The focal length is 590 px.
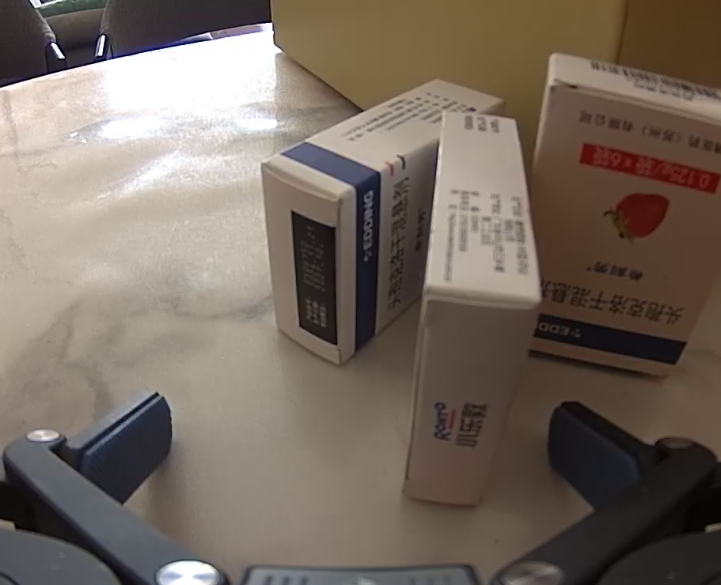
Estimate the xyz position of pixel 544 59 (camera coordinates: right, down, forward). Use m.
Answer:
(0.058, -0.072, 0.167)

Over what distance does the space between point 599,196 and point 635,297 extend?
33 millimetres

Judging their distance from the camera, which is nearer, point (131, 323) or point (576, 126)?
point (576, 126)

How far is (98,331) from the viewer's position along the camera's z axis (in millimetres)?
178

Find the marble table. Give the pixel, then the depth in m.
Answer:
(40, 224), 0.224 m

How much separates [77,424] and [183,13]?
0.856m

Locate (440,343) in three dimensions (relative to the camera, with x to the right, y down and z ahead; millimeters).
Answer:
(14, 9, 100)

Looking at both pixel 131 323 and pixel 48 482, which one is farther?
pixel 131 323

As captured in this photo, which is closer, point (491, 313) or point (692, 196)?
point (491, 313)

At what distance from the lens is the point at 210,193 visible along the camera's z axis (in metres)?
0.242

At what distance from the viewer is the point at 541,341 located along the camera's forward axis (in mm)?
169

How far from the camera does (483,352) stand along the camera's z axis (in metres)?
0.100

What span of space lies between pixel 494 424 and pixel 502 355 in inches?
0.77

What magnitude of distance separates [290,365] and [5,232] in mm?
149

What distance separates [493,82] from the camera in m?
0.192

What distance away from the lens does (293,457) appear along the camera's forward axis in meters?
0.147

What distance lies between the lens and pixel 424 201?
162 mm

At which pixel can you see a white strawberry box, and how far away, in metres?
[642, 216], 0.133 metres

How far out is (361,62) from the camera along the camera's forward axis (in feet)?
0.917

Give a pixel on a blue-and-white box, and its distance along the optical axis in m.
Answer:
[365, 224], 0.147 m

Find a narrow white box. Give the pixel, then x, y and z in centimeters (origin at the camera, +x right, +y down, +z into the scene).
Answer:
[472, 303], at (1.8, 0.2, 9.4)
